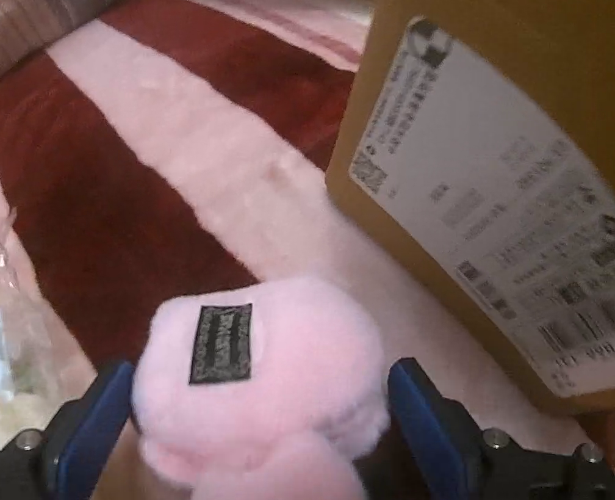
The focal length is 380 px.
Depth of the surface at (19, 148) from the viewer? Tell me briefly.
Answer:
Roughly 6.8 inches from the viewpoint.
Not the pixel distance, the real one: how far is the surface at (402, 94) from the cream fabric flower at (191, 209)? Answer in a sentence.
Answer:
No cream fabric flower in view, so I can't say.
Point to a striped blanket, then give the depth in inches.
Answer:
(141, 140), 6.9 inches
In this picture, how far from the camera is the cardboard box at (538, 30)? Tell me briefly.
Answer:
Approximately 2.2 inches.
